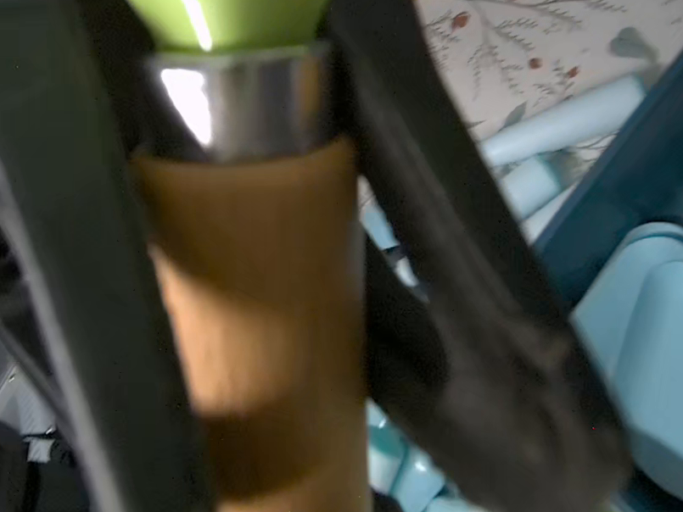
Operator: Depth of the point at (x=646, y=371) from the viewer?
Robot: Around 25 cm.
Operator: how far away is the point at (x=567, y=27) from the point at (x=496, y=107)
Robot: I'd say 6 cm.
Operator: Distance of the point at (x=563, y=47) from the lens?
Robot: 37 cm, roughly.
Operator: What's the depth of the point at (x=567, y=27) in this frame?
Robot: Maybe 37 cm.
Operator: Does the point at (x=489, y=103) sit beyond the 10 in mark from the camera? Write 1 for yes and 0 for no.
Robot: 1
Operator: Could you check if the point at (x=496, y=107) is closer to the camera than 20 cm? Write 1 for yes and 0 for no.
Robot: 0
